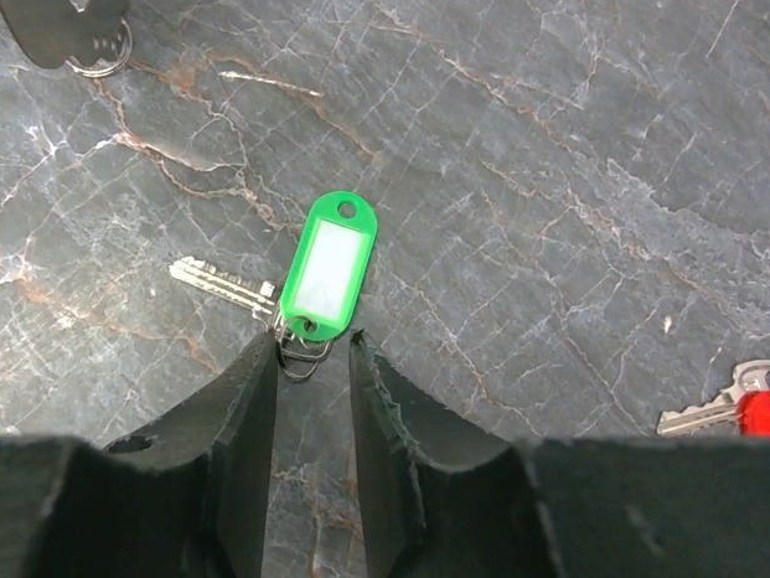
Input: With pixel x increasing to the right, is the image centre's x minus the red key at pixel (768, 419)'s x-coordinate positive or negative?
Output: Negative.
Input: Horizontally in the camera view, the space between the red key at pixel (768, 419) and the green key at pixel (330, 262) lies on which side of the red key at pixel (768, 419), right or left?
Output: Left.
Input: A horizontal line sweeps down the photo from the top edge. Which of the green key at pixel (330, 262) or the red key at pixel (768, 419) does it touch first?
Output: The green key.
